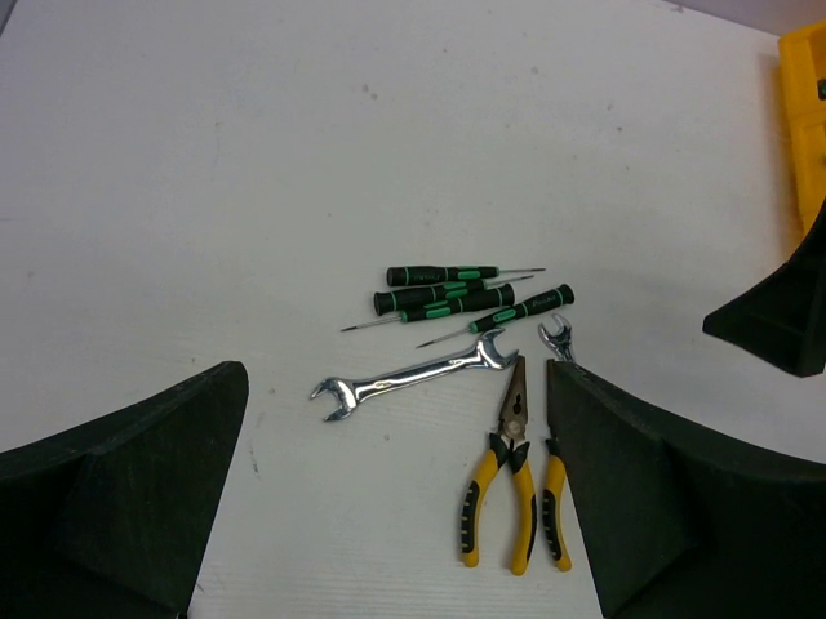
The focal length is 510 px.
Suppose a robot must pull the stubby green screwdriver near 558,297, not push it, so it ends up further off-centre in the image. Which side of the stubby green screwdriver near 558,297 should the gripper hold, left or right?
Right
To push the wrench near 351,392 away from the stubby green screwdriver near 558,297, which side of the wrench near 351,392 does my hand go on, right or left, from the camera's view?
Right
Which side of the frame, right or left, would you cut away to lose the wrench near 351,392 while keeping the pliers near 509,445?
Left
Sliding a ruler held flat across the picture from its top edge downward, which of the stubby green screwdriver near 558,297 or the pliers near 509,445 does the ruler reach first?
The stubby green screwdriver
